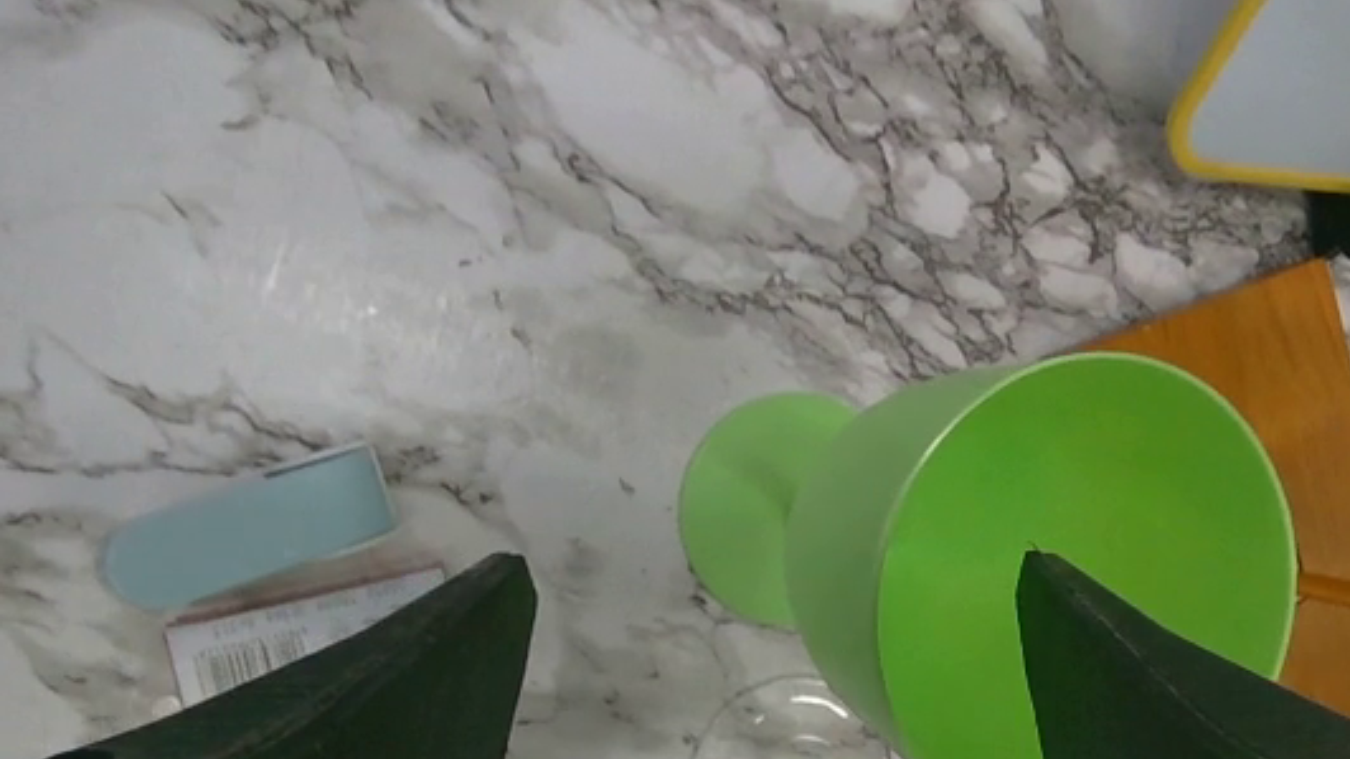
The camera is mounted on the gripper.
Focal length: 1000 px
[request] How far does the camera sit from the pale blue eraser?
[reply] 23.8 cm
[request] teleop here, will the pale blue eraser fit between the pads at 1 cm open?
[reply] no
